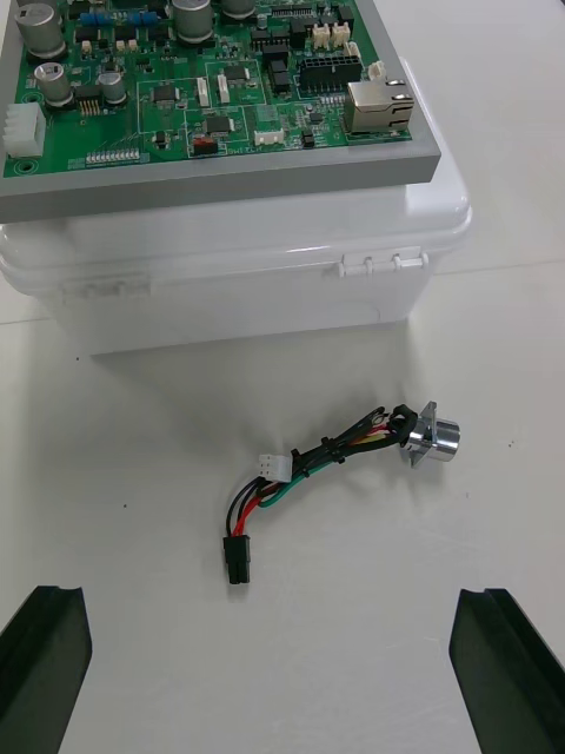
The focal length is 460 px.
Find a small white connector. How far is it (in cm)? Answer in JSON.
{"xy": [277, 467], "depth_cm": 26.6}
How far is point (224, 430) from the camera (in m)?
0.308
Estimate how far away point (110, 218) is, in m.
0.210
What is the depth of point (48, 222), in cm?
21.5
